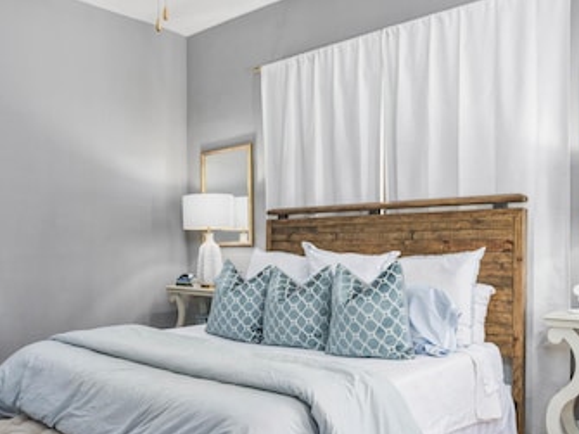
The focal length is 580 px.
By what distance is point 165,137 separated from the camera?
510 cm

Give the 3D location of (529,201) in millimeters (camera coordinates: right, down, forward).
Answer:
(1288, -75, 3272)

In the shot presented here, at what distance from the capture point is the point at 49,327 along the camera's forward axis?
13.6ft

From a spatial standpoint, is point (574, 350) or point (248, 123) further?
point (248, 123)

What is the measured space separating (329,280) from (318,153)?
148 centimetres

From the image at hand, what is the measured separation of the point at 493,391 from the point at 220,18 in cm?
363

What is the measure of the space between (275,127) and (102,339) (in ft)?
7.80

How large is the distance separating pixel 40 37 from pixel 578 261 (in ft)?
12.7

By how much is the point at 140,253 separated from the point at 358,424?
3.30 meters

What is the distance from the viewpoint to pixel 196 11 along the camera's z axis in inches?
188

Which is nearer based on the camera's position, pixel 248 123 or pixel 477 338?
pixel 477 338

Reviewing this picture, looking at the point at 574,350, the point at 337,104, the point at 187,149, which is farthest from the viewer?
the point at 187,149

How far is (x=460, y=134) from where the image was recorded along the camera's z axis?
3515 mm

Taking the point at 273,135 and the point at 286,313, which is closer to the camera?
the point at 286,313

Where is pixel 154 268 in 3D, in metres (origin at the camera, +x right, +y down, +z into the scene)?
(-1.19, 0.46, 4.93)

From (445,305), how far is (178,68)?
347 centimetres

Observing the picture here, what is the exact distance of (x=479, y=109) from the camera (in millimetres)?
3476

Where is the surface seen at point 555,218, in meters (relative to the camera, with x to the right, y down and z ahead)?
(1.39, 0.02, 3.20)

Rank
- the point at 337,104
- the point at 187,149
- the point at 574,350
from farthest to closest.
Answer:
1. the point at 187,149
2. the point at 337,104
3. the point at 574,350

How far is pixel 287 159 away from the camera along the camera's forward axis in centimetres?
440

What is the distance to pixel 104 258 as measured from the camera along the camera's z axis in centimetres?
455

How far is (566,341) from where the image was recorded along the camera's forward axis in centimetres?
303

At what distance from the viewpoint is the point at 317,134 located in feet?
13.9
